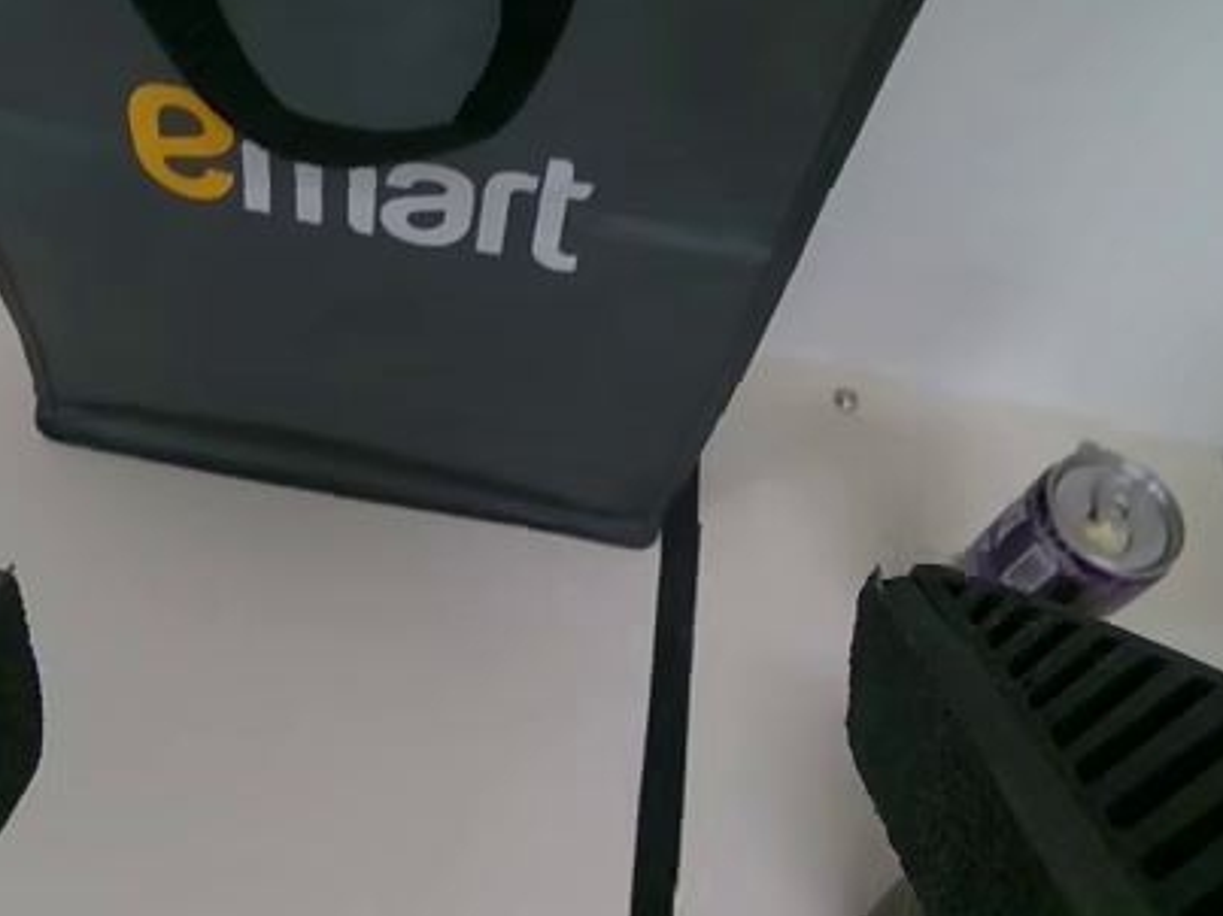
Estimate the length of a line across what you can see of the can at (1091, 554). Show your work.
Real size ≈ 5.3 cm
Edge pixels: (1029, 491), (1134, 597)
Size in the image = √((1134 - 1029)² + (597 - 491)²) = 149 px
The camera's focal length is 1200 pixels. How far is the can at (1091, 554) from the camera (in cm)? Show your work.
Distance from the camera = focal length · real size / size in the image = 1200 · 5.3 / 149 = 42.7 cm
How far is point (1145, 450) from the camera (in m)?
0.663
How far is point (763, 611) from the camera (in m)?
0.570
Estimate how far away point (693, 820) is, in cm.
51.4
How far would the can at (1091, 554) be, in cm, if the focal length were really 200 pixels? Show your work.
Distance from the camera = focal length · real size / size in the image = 200 · 5.3 / 149 = 7.1 cm
